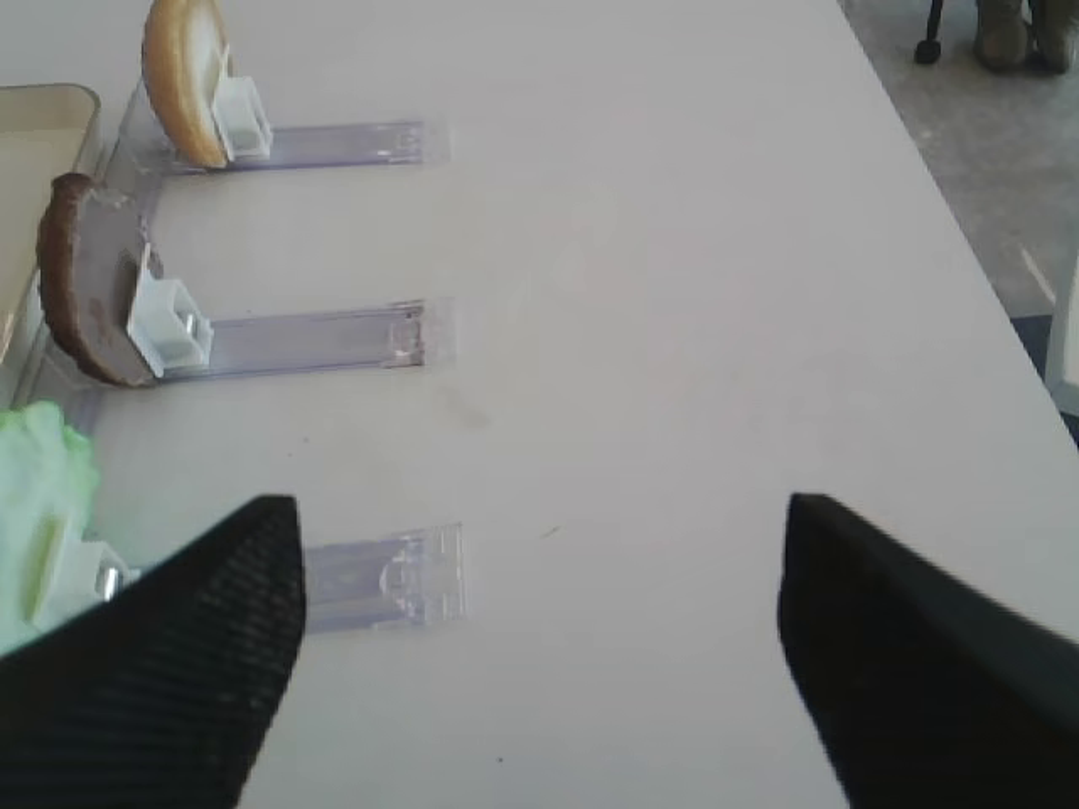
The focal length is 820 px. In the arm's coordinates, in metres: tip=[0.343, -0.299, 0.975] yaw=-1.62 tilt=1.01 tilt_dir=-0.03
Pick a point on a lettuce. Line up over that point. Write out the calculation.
Lettuce: pixel (37, 496)
Where the gripper would land: (550, 794)
Gap right in the picture ≈ -0.174 m
Gap up in the picture ≈ 0.082 m
Picture right, in the arm's axes = (cos(yaw), sin(yaw)) = (cos(-1.62), sin(-1.62)) = (-0.049, -0.999)
Picture up, in the arm's axes = (-sin(yaw), cos(yaw)) = (0.999, -0.049)
Move = gap right × picture right + gap up × picture up = -0.174 × (-0.049, -0.999) + 0.082 × (0.999, -0.049) = (0.090, 0.170) m
Target = tip + move = (0.343, -0.299) + (0.090, 0.170) = (0.433, -0.129) m
Distance to move = √(0.090² + 0.170²) = 0.192 m
Lined up before moving (within 0.02 m)? 0.192 ≥ 0.02, so no
